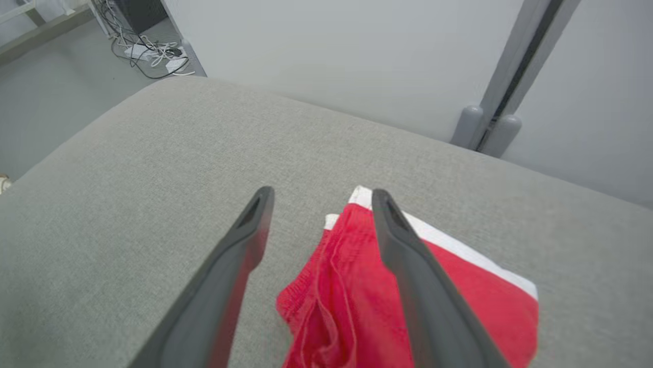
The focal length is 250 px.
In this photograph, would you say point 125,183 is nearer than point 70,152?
Yes

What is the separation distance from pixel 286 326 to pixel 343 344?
67mm

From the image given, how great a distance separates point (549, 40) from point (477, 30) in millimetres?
106

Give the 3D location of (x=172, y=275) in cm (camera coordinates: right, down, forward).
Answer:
(-14.2, 8.9, 22.7)

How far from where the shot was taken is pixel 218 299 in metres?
0.061

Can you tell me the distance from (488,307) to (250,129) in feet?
1.066

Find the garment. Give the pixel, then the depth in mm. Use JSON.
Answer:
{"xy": [337, 276], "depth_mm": 160}

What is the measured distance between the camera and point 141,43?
1562 mm

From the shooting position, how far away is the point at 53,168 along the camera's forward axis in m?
0.354

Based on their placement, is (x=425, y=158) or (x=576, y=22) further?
(x=576, y=22)

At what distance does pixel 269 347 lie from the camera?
0.602 feet

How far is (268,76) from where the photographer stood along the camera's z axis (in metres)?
0.803

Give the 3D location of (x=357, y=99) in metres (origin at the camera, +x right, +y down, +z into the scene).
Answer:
(0.086, -0.214, 0.665)

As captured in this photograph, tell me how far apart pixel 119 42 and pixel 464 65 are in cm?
226.6

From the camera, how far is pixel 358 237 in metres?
0.175

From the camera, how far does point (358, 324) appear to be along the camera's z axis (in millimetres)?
146

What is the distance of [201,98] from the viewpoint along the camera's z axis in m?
0.426

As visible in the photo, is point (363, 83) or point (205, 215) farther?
point (363, 83)
